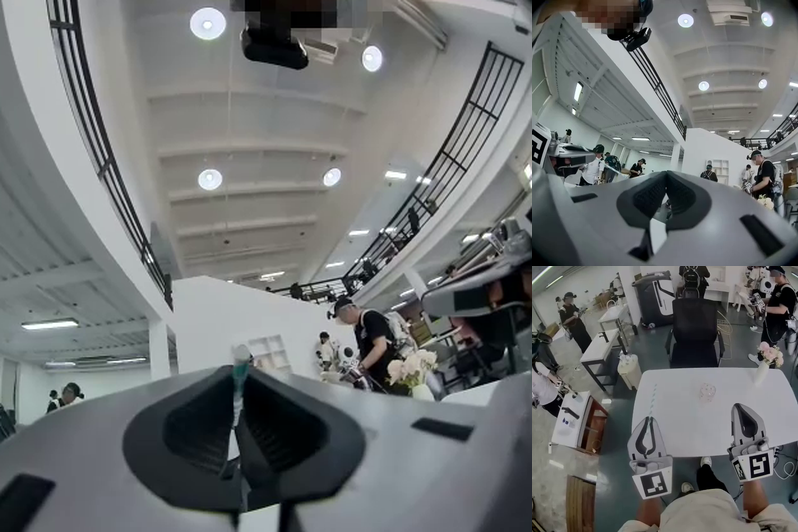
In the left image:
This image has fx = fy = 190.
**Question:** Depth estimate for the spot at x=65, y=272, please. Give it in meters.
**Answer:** 1.530 m

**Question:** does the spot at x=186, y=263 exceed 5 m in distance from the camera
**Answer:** yes

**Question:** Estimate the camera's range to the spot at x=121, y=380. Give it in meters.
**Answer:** 4.625 m

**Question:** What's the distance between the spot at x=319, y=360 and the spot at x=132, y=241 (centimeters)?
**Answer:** 426.8 cm

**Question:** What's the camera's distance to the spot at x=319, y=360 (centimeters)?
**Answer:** 390.4 cm

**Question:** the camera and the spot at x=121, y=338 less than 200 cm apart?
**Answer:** no

